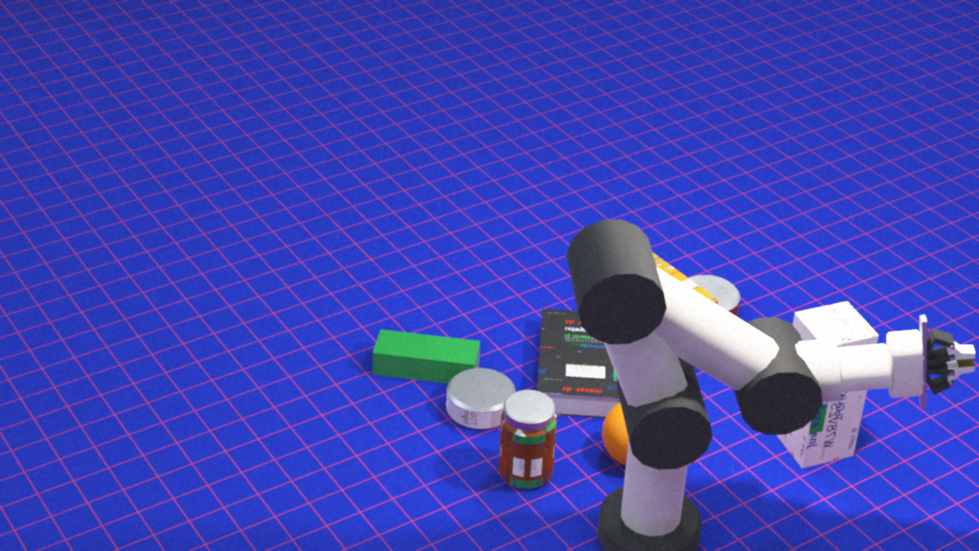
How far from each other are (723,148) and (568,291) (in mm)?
470

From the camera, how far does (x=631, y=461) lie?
5.982 feet

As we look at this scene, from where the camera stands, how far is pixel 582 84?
277.2 cm

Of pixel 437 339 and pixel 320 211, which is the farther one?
pixel 320 211

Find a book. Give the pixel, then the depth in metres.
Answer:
(574,367), 2.102 metres

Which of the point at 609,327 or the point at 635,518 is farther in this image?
the point at 635,518

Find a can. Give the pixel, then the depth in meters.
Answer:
[478,397], 2.049 meters

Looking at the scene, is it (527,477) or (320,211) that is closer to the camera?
(527,477)

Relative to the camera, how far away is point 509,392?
2059 millimetres

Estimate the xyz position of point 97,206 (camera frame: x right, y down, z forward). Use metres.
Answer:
(-0.570, -0.101, 2.429)

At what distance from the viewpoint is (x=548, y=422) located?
1.919 metres

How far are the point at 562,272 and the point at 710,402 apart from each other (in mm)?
327

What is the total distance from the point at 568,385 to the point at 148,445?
20.36 inches

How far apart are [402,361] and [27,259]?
0.584 m

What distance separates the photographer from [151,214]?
2416 millimetres

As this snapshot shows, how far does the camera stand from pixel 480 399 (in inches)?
80.52

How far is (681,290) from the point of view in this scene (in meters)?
1.708

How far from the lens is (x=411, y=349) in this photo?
212.2 centimetres

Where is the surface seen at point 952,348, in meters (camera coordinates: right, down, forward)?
(0.493, 0.078, 1.775)
